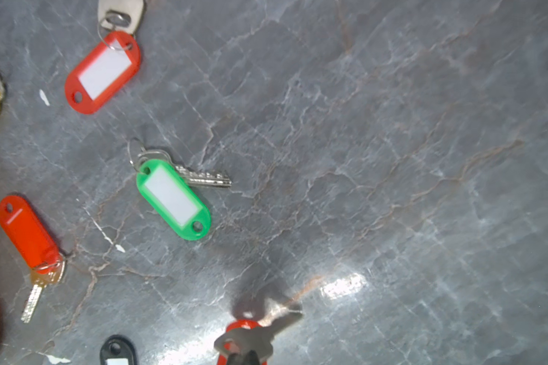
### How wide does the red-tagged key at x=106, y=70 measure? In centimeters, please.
approximately 2.4 cm

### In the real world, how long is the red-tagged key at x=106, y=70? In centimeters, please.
approximately 4.9 cm

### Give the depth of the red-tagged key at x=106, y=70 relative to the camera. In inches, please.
approximately 5.3 in

